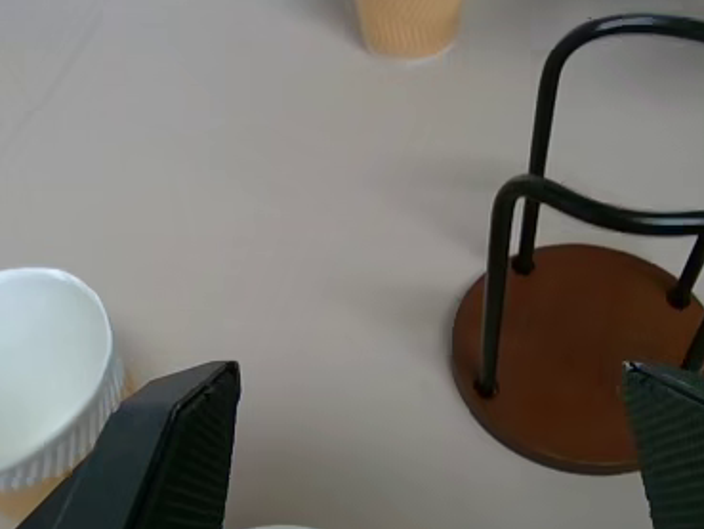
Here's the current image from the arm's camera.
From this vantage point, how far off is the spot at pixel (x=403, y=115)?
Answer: 40.0 centimetres
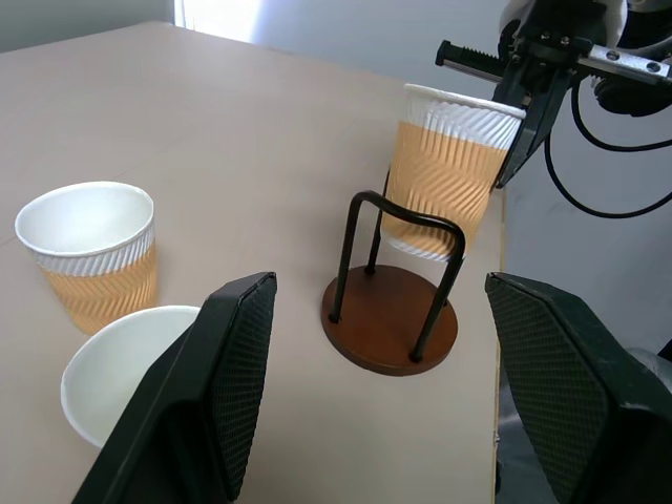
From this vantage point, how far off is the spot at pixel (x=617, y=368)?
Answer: 6.2 centimetres
